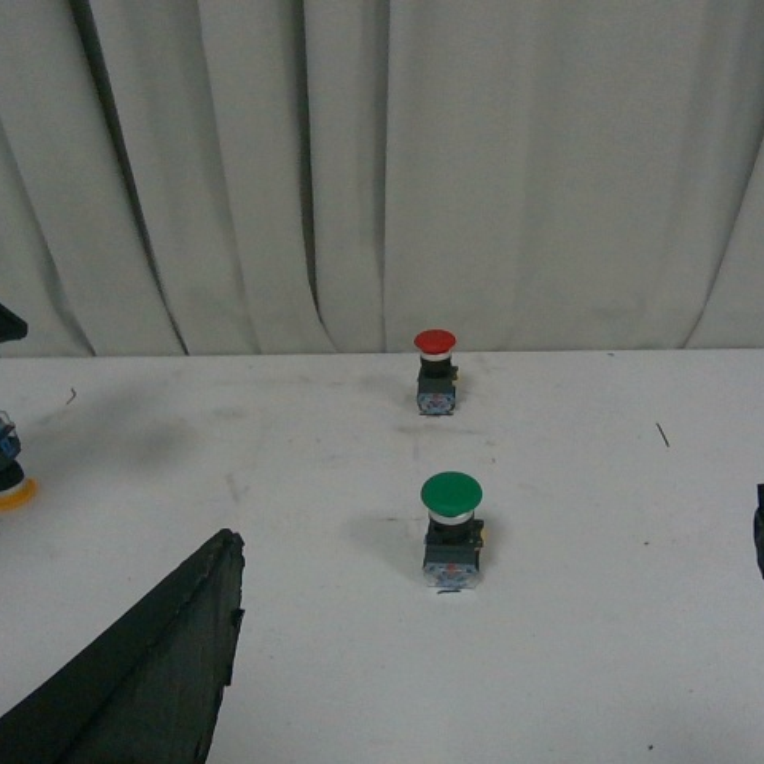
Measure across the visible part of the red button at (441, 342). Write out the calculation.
True size ~ 3.8 cm
Edge pixels: (414, 342), (456, 342)
Size in the image = 456 - 414 = 42 px
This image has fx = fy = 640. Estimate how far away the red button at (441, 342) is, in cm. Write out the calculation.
Depth = focal length * true size / size in the image = 640 * 3.8 / 42 = 57.9 cm
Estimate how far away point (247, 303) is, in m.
0.68
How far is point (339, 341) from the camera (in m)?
0.71
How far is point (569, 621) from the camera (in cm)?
40.2
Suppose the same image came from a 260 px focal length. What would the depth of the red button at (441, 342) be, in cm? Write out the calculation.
Depth = focal length * true size / size in the image = 260 * 3.8 / 42 = 23.5 cm
